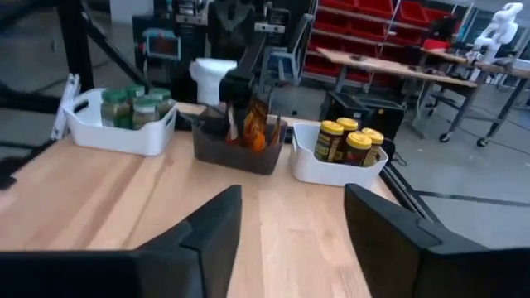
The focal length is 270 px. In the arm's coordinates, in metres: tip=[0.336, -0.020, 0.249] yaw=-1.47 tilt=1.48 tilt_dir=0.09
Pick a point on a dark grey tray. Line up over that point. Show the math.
Dark grey tray: pixel (240, 155)
Going straight down, the gripper lands: below the picture
Error right in the picture ~ -0.038 m
Error up in the picture ~ 0.404 m
Picture right, in the arm's axes = (cos(yaw), sin(yaw)) = (cos(-1.47), sin(-1.47)) = (0.101, -0.995)
Picture up, in the arm's axes = (-sin(yaw), cos(yaw)) = (0.995, 0.101)
Move = error right * picture right + error up * picture up = -0.038 * (0.101, -0.995) + 0.404 * (0.995, 0.101) = (0.398, 0.079) m
New position = tip + move = (0.336, -0.020) + (0.398, 0.079) = (0.734, 0.059) m
Distance to move = sqrt(0.398**2 + 0.079**2) = 0.406 m
Already lined up (within 0.02 m)? 0.406 >= 0.02, so no
